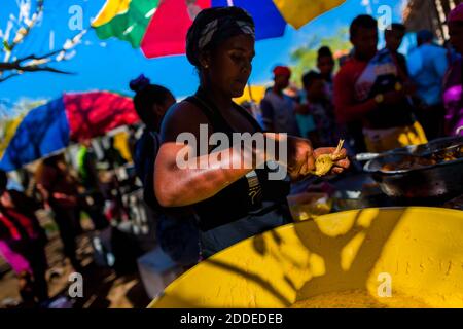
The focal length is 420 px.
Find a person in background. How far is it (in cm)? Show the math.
Location: (144, 161)
Edges: (140, 75), (181, 264)
Size in pixels = √((181 − 140)² + (264 − 75)²) = 193 px
Actual size ≈ 108.0 cm
Depth = focal length × actual size / size in pixels = 420 × 108.0 / 193 = 235.0 cm
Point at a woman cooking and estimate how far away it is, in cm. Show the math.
Location: (216, 108)
Edges: (212, 9), (235, 242)
Size in pixels = √((235 − 212)² + (242 − 9)²) = 234 px
Actual size ≈ 73.0 cm
Depth = focal length × actual size / size in pixels = 420 × 73.0 / 234 = 131.0 cm
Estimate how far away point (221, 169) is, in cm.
107.8
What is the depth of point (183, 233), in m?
2.37
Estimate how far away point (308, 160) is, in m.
1.16
